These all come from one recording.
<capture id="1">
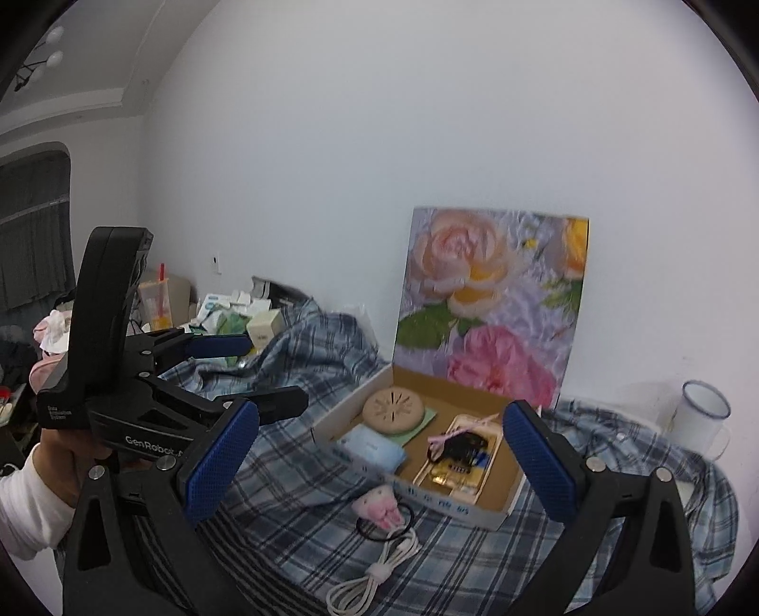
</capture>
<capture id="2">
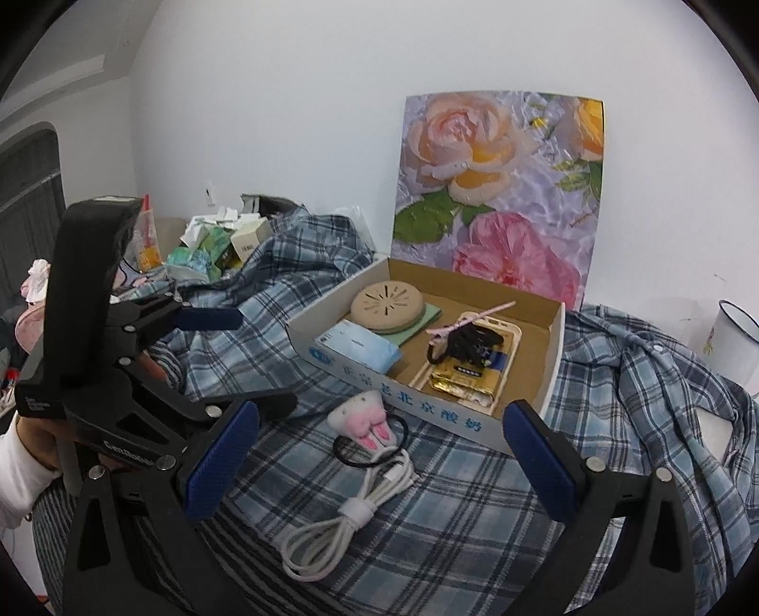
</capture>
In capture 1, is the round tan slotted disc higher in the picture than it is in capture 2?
No.
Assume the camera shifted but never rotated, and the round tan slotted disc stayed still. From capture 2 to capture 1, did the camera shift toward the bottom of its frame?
No.
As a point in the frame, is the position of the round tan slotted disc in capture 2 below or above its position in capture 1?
Above.
